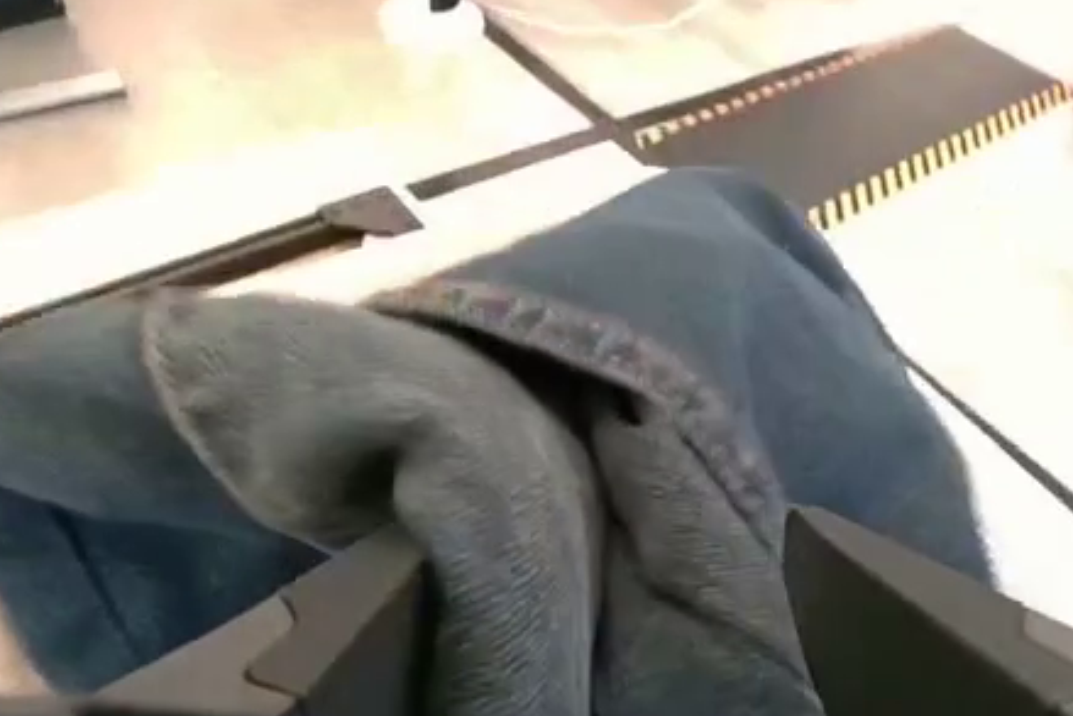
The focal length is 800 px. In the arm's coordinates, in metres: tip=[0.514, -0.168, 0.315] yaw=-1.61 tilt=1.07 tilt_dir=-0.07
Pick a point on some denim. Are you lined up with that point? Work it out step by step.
Denim: at (580, 404)
Going straight down, the gripper lands at: (617, 585)
Error right in the image ≈ -0.006 m
Error up in the image ≈ 0.024 m
Image right, in the arm's axes = (cos(yaw), sin(yaw)) = (cos(-1.61), sin(-1.61)) = (-0.039, -0.999)
Image up, in the arm's axes = (-sin(yaw), cos(yaw)) = (0.999, -0.039)
Move = error right × image right + error up × image up = -0.006 × (-0.039, -0.999) + 0.024 × (0.999, -0.039) = (0.024, 0.005) m
New position = tip + move = (0.514, -0.168) + (0.024, 0.005) = (0.538, -0.163) m
Length of the move = √(0.024² + 0.005²) = 0.025 m
Lined up (within 0.02 m)? 0.025 ≥ 0.02, so no
